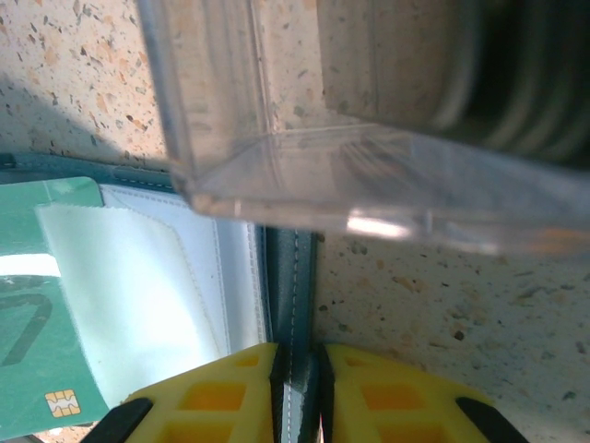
Input: Check if the spot at pixel (x=448, y=247) is closer to camera than the spot at pixel (x=159, y=321).
A) No
B) Yes
Output: B
Input: How far from the camera would you say the spot at pixel (x=73, y=157) is?
A) 201 mm
B) 372 mm
C) 58 mm
D) 108 mm
Output: D
Input: What depth would a depth sensor at the camera report for the spot at pixel (x=369, y=199)?
A) 73 mm
B) 40 mm
C) 12 mm
D) 22 mm
Output: A
